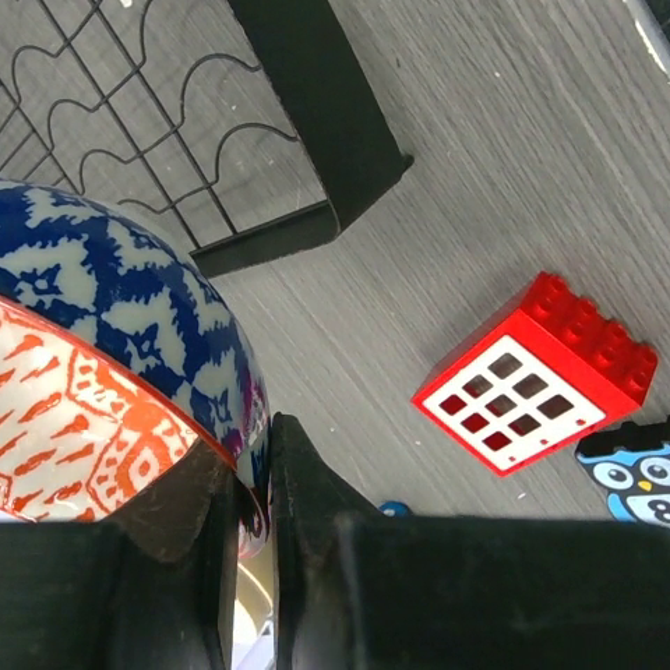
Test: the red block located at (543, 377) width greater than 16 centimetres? no
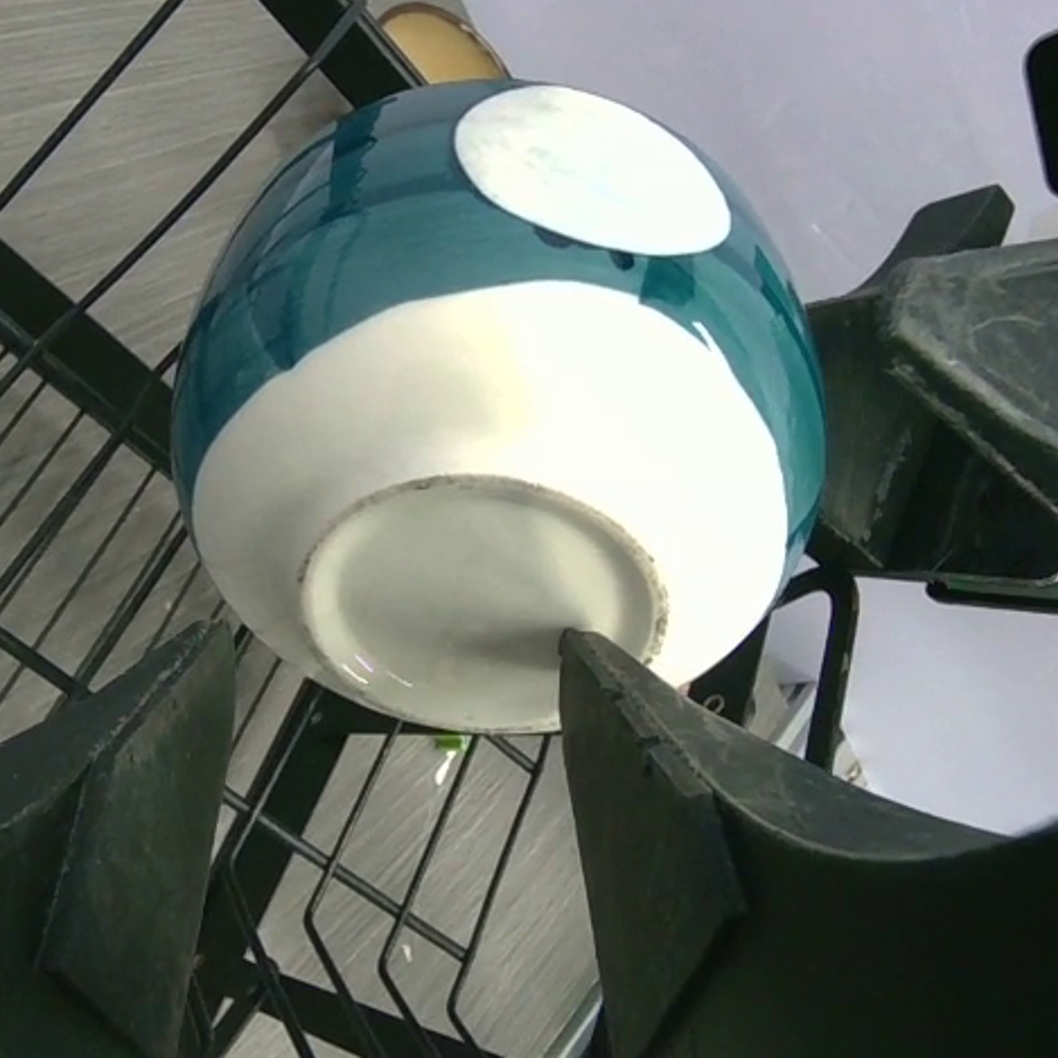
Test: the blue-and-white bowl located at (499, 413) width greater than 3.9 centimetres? yes
